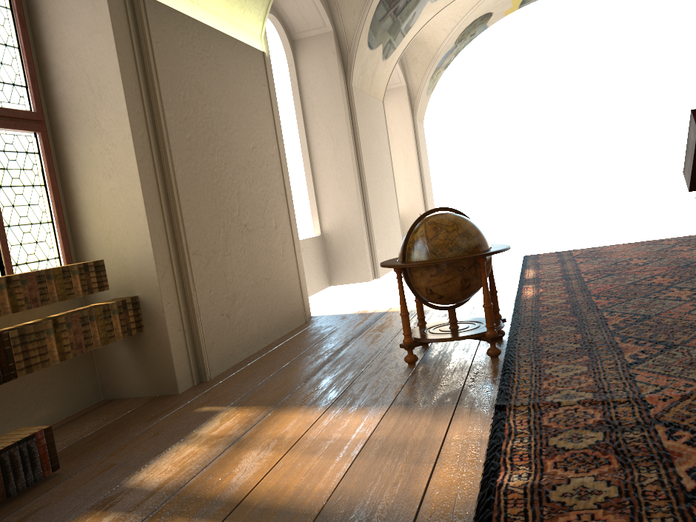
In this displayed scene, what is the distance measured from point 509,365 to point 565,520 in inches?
108

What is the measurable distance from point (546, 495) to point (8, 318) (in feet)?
15.6

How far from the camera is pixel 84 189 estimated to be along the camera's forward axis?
256 inches

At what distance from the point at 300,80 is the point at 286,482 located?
37.1ft

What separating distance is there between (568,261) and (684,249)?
193cm

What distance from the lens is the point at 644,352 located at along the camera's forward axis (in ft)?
17.7

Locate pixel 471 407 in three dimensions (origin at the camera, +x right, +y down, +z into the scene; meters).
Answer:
(0.89, 1.06, 4.73)

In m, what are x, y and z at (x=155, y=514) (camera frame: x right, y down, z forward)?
(-1.10, 1.44, 3.68)

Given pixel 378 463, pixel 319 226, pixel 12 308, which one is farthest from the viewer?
pixel 319 226

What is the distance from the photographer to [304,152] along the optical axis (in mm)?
13995

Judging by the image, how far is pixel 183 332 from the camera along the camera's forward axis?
22.0ft

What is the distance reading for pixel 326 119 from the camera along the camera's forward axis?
45.5 ft

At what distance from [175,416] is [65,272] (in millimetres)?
1547

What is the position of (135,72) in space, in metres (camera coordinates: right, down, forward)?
(-2.08, -1.85, 6.51)

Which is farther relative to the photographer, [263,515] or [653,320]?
[653,320]

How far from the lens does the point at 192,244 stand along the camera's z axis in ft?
22.8

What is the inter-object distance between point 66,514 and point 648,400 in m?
3.71

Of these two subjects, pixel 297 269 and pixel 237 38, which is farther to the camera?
pixel 297 269

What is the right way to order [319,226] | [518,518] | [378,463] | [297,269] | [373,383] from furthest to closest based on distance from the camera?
[319,226]
[297,269]
[373,383]
[378,463]
[518,518]

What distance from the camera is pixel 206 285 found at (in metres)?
7.12

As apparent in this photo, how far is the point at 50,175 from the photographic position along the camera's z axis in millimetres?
6361

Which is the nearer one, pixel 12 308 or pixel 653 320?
pixel 12 308

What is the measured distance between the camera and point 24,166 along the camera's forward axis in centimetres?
613
